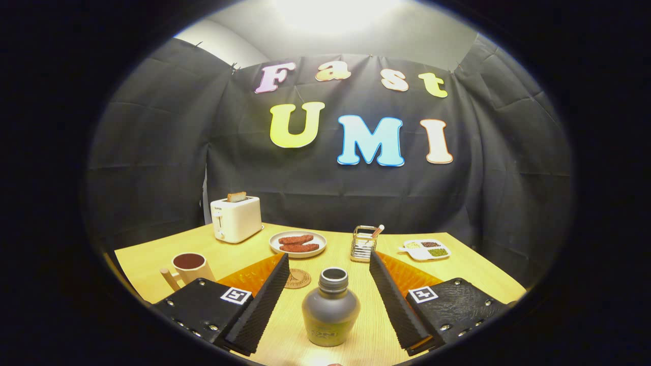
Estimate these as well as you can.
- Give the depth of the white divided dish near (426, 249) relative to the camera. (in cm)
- About 45.0 centimetres.
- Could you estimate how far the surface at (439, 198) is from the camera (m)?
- About 0.696 metres.
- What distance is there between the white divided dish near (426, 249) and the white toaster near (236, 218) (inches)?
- About 26.6 inches.
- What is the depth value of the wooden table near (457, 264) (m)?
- About 0.344 metres.
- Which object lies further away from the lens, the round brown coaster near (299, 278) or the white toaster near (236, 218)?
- The white toaster.
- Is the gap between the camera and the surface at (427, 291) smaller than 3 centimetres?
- No.
